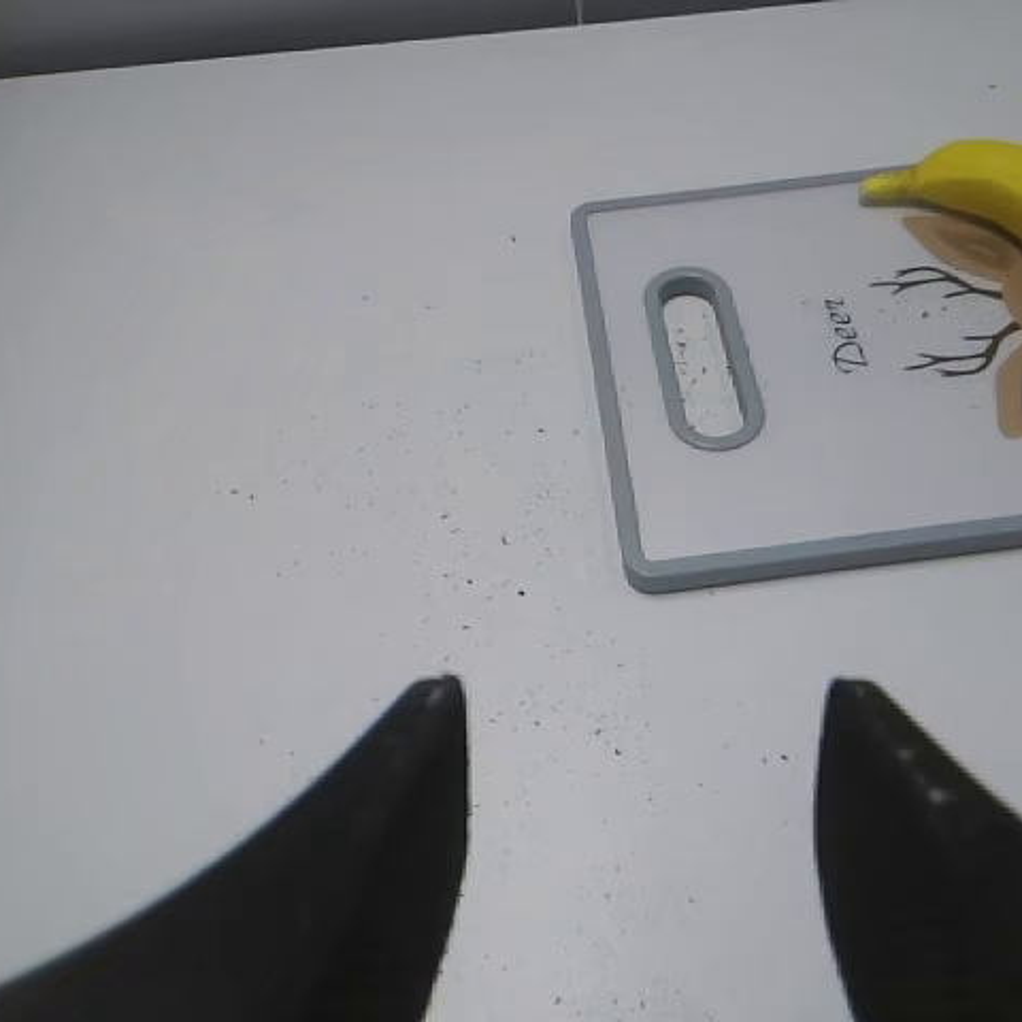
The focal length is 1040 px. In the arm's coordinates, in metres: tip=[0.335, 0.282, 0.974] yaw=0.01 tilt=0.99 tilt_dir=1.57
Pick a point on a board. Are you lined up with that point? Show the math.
Board: at (852, 509)
Going straight down, the gripper lands: below the image
Gap right in the image ≈ 0.089 m
Gap up in the image ≈ 0.185 m
Image right, in the arm's axes = (cos(yaw), sin(yaw)) = (cos(0.01), sin(0.01)) = (1.000, 0.010)
Image up, in the arm's axes = (-sin(yaw), cos(yaw)) = (-0.010, 1.000)
Move = gap right × image right + gap up × image up = 0.089 × (1.000, 0.010) + 0.185 × (-0.010, 1.000) = (0.087, 0.186) m
Goal = tip + move = (0.335, 0.282) + (0.087, 0.186) = (0.422, 0.468) m
Length of the move = √(0.087² + 0.186²) = 0.205 m
Lined up (within 0.02 m)? 0.205 ≥ 0.02, so no
